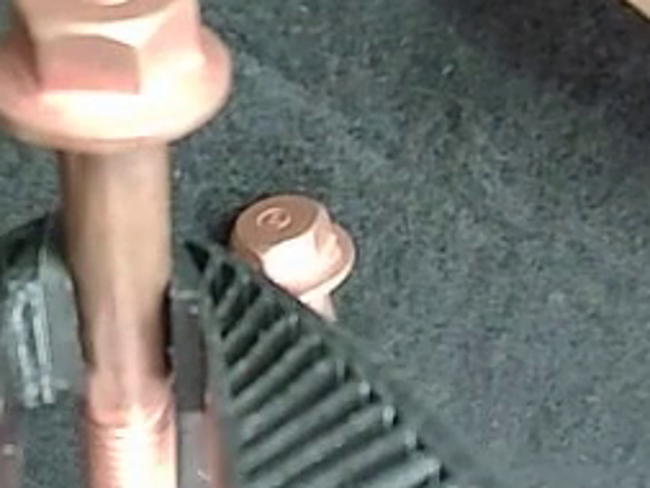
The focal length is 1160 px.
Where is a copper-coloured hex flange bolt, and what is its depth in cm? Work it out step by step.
Pixel: (286, 232)
Opposite edges: (247, 208), (346, 277)
Span in pixels = √((346 - 247)² + (277 - 208)²) = 121 px
True span ≈ 1.7 cm
Depth = focal length × true span / span in pixels = 1160 × 1.7 / 121 = 16.3 cm
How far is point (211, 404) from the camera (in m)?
0.10
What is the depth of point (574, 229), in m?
0.18
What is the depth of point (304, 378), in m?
0.10
